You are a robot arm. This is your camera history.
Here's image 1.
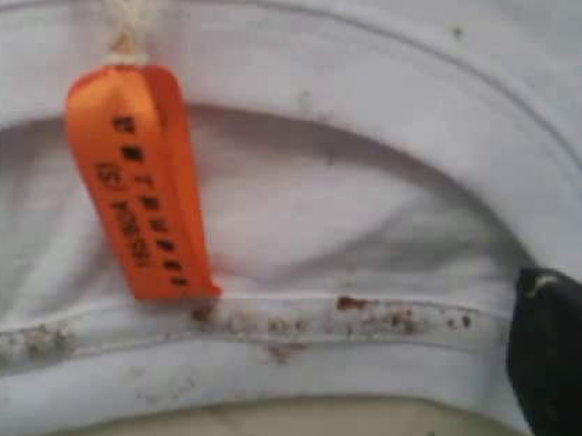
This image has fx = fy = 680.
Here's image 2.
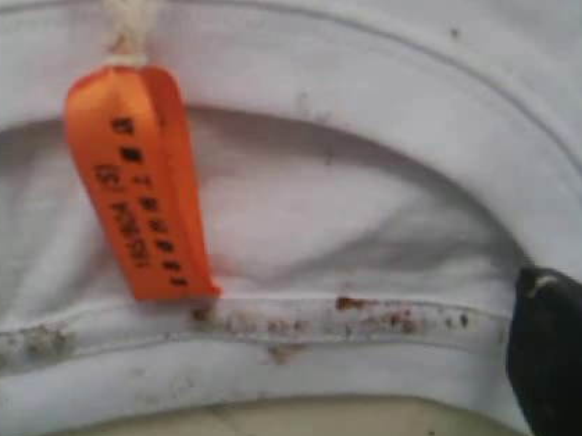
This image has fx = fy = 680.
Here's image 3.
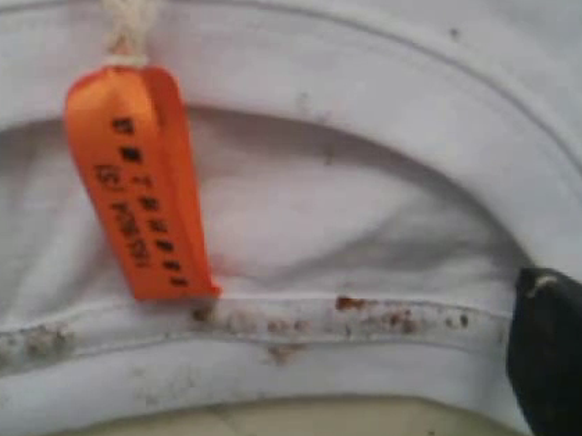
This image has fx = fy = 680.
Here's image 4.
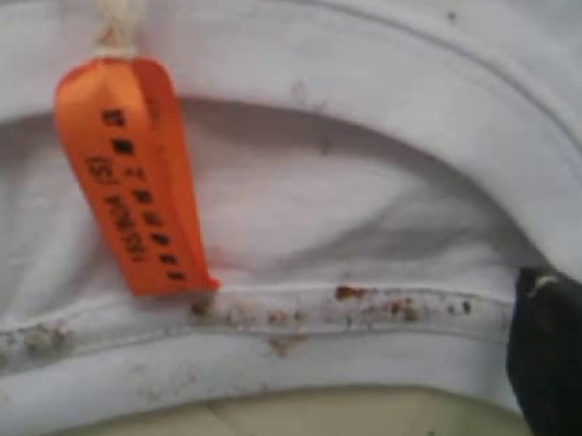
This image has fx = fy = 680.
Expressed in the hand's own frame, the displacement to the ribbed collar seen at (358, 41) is 1.8 centimetres right, 4.6 centimetres up and 1.2 centimetres forward.
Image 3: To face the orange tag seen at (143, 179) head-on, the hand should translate 1.6 centimetres left and 3.0 centimetres up.
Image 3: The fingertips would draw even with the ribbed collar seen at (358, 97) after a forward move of 1.3 centimetres.
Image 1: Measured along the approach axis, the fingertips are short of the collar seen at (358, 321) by 1.5 centimetres.
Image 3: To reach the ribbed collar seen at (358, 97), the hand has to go right.
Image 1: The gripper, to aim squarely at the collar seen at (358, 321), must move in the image down.
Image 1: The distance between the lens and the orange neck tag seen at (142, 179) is 10.1 centimetres.
